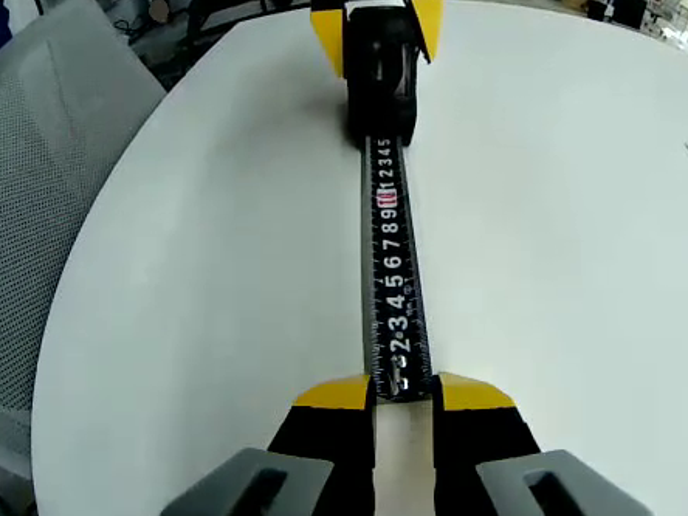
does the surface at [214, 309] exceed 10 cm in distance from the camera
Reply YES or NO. YES
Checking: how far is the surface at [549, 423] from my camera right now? 10.9 cm
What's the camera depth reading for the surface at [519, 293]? 14.4 cm
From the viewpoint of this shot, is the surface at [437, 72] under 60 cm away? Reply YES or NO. YES
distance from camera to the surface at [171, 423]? 13.4 cm
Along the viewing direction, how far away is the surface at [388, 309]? 13.9 cm
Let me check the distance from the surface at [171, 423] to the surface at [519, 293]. 18.6 cm
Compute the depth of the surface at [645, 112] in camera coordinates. 21.1 cm
